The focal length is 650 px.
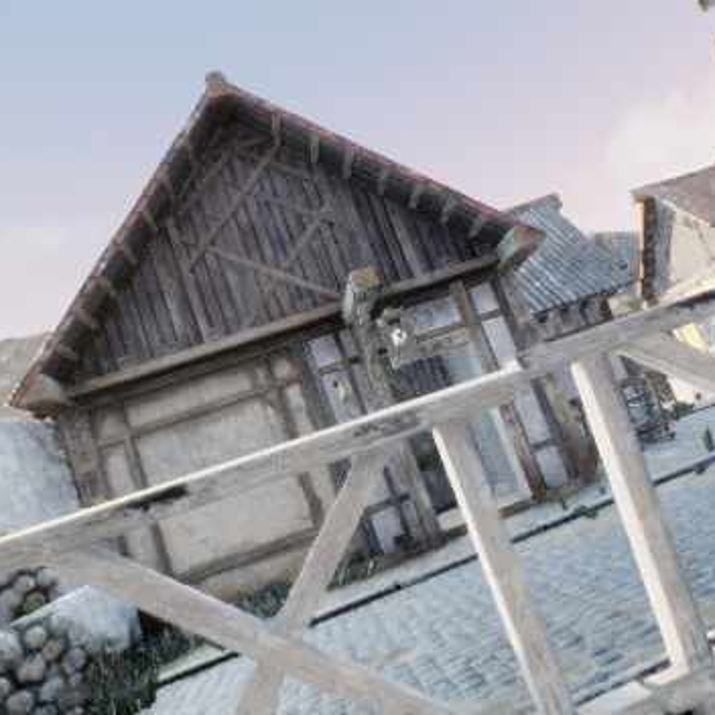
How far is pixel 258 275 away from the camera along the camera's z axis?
7.95 meters

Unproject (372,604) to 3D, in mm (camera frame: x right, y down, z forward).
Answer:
(141, 2113, 5588)

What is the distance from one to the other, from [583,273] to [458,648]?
11812 millimetres

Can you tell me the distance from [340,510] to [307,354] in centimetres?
628

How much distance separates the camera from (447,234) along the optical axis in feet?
27.1

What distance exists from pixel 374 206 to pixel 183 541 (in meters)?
4.64

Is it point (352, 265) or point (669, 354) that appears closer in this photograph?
point (669, 354)

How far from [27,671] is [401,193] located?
20.4 feet

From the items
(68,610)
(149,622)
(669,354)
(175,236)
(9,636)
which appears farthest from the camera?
(175,236)

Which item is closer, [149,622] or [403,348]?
[403,348]

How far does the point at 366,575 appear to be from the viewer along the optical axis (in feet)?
23.3

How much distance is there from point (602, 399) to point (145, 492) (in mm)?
1308

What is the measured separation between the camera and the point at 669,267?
18136mm

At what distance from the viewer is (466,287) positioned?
8337 mm

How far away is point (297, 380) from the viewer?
7936 millimetres

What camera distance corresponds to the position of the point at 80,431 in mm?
7659

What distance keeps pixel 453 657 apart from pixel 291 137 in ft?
21.2

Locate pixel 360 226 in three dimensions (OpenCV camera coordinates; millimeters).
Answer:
(52, -1652, 8143)

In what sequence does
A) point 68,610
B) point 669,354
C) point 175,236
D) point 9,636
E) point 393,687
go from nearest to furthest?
point 393,687 < point 669,354 < point 9,636 < point 68,610 < point 175,236

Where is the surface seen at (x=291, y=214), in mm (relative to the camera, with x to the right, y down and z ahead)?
(-809, -1798, 8148)

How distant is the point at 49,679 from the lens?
5.49 metres

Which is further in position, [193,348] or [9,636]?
[193,348]

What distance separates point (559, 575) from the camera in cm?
415
